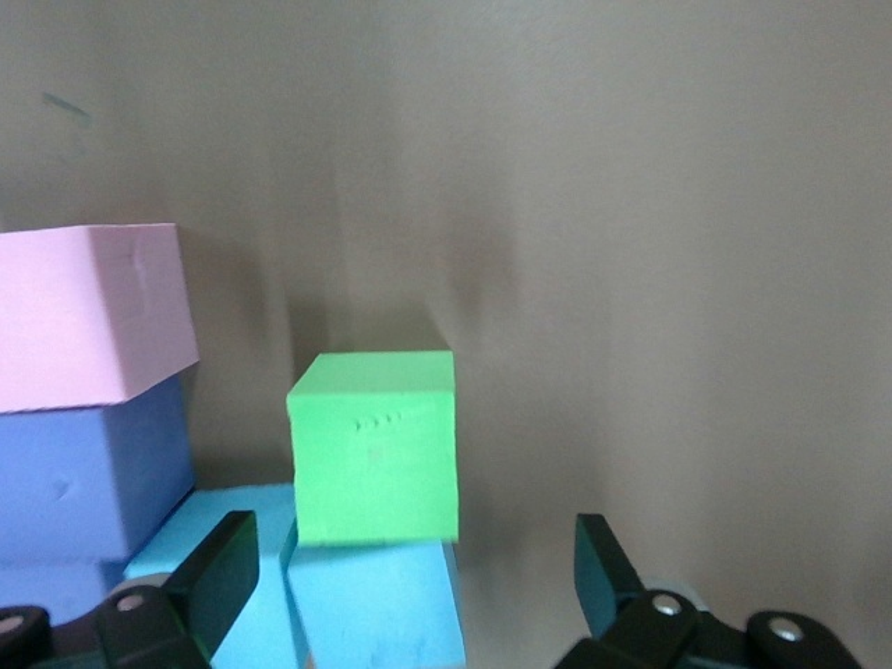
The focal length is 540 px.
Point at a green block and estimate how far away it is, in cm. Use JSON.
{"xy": [372, 414], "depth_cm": 17.6}
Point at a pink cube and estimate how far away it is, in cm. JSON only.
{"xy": [94, 305], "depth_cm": 18.2}
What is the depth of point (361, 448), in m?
0.179
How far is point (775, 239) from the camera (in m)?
0.243
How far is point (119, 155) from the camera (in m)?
0.227
